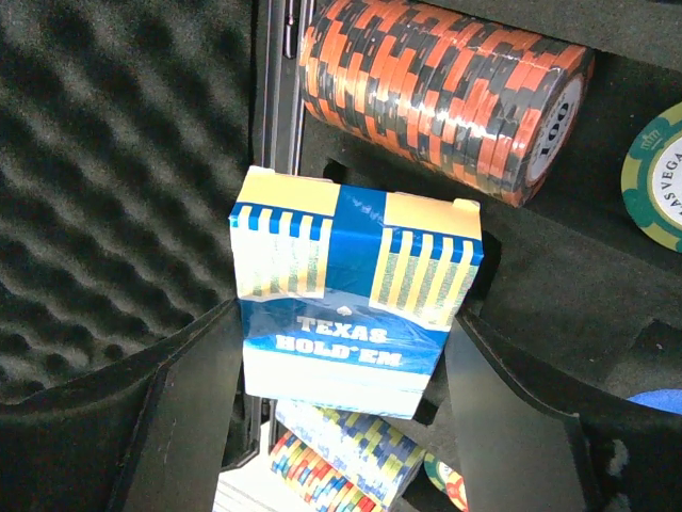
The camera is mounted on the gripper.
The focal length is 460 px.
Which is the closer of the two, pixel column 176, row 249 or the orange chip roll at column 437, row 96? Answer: the orange chip roll at column 437, row 96
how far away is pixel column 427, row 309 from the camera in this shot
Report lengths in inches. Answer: 5.2 in
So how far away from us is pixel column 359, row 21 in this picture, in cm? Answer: 11.6 cm
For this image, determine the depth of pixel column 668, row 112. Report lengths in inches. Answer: 4.0 in
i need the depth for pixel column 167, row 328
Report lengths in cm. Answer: 23.1 cm
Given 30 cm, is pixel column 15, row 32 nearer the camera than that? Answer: yes
